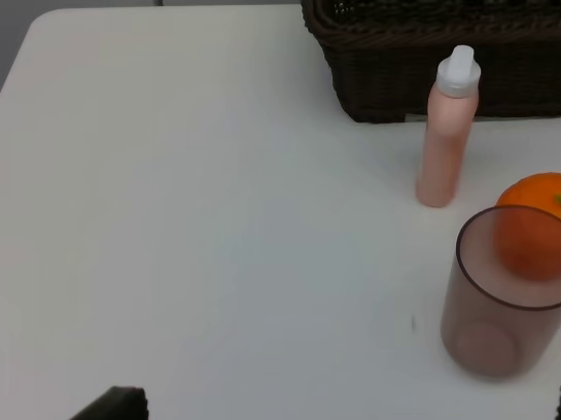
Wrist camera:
### Which way, left or right, should you tell someone standing in front of the camera and facing it to turn so the pink bottle at column 454, row 95 is straight ahead?
left

### If you covered the half of the photo that doesn't show the pink bottle at column 454, row 95, which half would stay visible, right or left?
right

